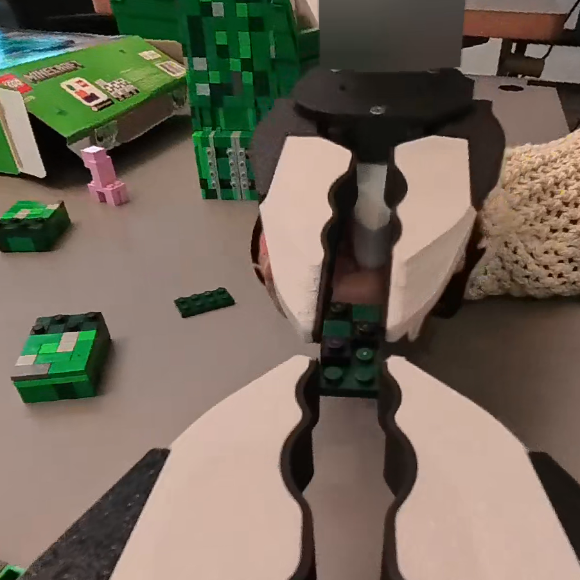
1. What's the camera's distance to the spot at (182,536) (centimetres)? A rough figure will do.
Maybe 7 cm.
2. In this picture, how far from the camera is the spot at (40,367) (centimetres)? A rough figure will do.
Maybe 25 cm.
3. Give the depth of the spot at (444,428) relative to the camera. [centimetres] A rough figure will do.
9 cm or so.
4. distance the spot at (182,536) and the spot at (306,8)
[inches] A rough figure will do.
29 in or so.
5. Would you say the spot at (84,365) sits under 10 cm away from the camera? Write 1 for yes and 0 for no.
0
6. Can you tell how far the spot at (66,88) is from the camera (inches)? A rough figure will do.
About 20 in from the camera.
